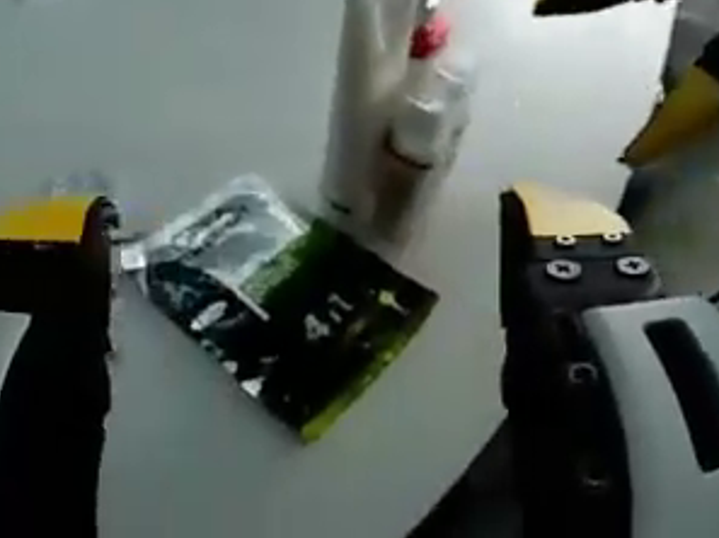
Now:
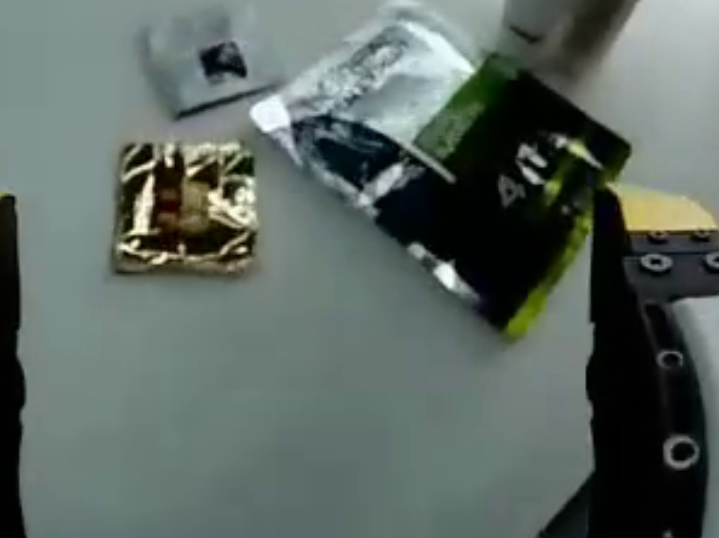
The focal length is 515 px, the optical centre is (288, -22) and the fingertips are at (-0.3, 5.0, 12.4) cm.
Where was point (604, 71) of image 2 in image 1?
[413, 234]
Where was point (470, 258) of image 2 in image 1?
[276, 378]
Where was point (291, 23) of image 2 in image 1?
[160, 185]
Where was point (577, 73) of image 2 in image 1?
[392, 236]
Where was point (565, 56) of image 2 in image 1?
[378, 223]
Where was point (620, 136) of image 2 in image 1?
[428, 287]
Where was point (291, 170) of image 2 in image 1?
[144, 301]
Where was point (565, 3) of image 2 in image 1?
[366, 183]
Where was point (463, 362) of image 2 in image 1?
[265, 462]
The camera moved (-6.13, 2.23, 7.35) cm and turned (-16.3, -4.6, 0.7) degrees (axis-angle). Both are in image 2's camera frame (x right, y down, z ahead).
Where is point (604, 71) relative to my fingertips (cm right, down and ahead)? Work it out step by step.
Match in image 1: (413, 234)
Lens distortion: too large to triangulate
Depth by eye ≈ 24.8 cm
Right of the camera ≈ 17.8 cm
Down from the camera ≈ 5.2 cm
Offset = (right, down, depth) - fingertips = (17.8, 5.2, 24.8) - (-0.3, 5.0, 12.4) = (18.1, 0.2, 12.4) cm
Is that point where the fingertips would close? no
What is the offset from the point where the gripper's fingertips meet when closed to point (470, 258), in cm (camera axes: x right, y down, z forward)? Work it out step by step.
Match in image 1: (276, 378)
Lens distortion: too large to triangulate
Depth by eye ≈ 18.1 cm
Right of the camera ≈ 7.5 cm
Down from the camera ≈ 11.6 cm
Offset = (right, down, depth) - fingertips = (7.5, 11.6, 18.1) - (-0.3, 5.0, 12.4) = (7.8, 6.6, 5.7) cm
Is that point where the fingertips would close? no
